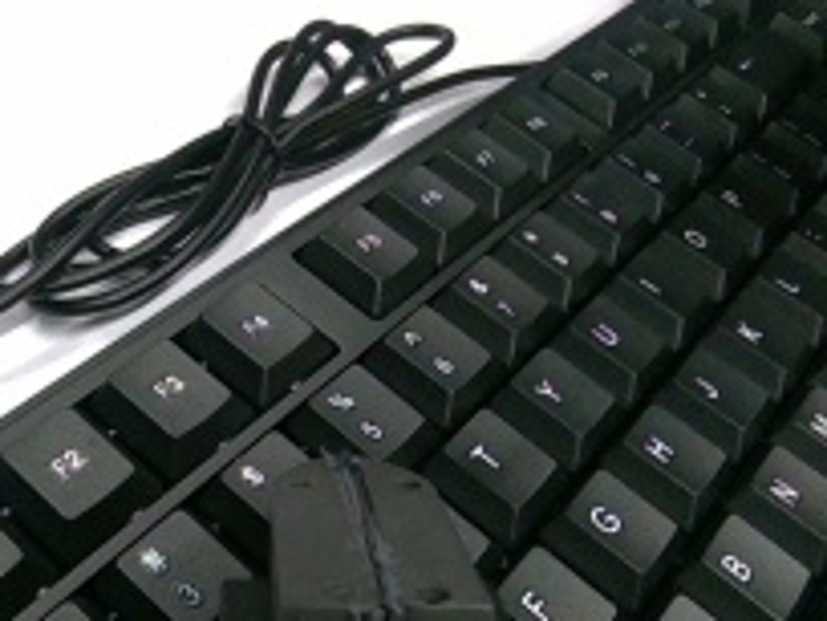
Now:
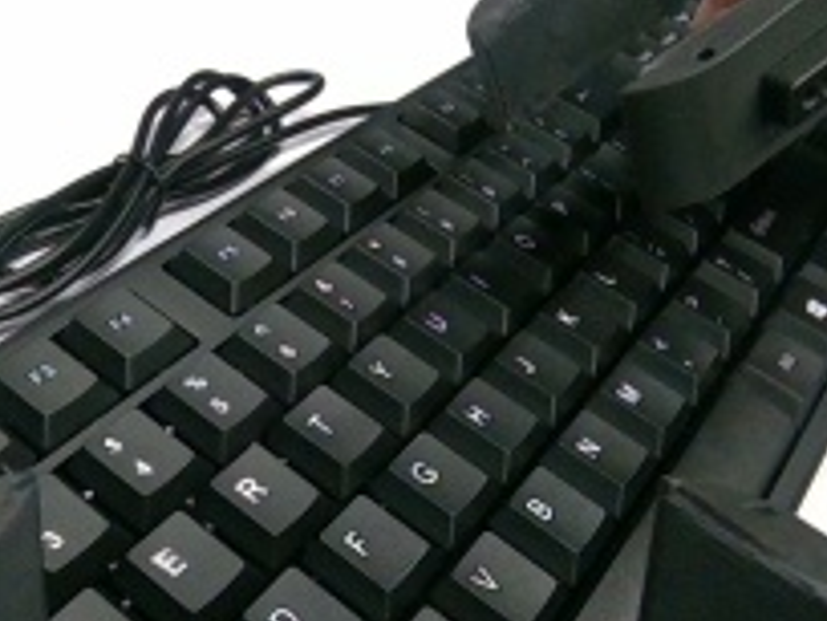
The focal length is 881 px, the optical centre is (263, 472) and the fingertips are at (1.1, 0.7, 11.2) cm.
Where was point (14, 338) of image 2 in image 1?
[130, 339]
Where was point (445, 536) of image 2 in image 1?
[632, 596]
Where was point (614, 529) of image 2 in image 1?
[820, 591]
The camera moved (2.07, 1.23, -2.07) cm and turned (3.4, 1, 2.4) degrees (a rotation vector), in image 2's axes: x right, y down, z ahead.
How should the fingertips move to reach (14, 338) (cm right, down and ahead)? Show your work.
In image 1: (130, 339)
Lens distortion: small
Without the rotation = (130, 339) rotated by (-3.4, -1, -2.4) degrees = (111, 398)
Shift in x = 111 - 14 = 97 px
Pixels from centre = 111 - 263 = -152 px
Depth = (focal length * move right - pixels from centre * move ahead) / shift = (881 * 2.07 - (-152) * (-2.07)) / 97 = (1823.67 - 314.64) / 97 = 1509.03 / 97 = 15.6 cm
Right of the camera = (x - centre x) * depth / focal length = (14 - 263) * 15.6 / 881 = -4.4 cm
Down from the camera = (y - centre y) * depth / focal length = (338 - 472) * 15.6 / 881 = -2.4 cm
From the fingertips = (right, down, depth) - fingertips = (-4.4, -2.4, 15.6) - (1.1, 0.7, 11.2) = (-5.5, -3.1, 4.4) cm
Is that point where the fingertips would close? no
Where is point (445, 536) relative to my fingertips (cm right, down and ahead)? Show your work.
In image 1: (632, 596)
Lens distortion: small
Without the rotation = (632, 596) rotated by (-3.4, -1, -2.4) degrees = (623, 633)
Shift in x = 623 - 445 = 178 px
Pixels from centre = 623 - 263 = 360 px
Depth = (focal length * move right - pixels from centre * move ahead) / shift = (881 * 2.07 - 360 * (-2.07)) / 178 = (1823.67 - (-745.2)) / 178 = 2568.87 / 178 = 14.4 cm
Right of the camera = (x - centre x) * depth / focal length = (445 - 263) * 14.4 / 881 = 3.0 cm
Down from the camera = (y - centre y) * depth / focal length = (536 - 472) * 14.4 / 881 = 1.0 cm
From the fingertips = (right, down, depth) - fingertips = (3.0, 1.0, 14.4) - (1.1, 0.7, 11.2) = (1.9, 0.3, 3.2) cm
Is that point where the fingertips would close? no
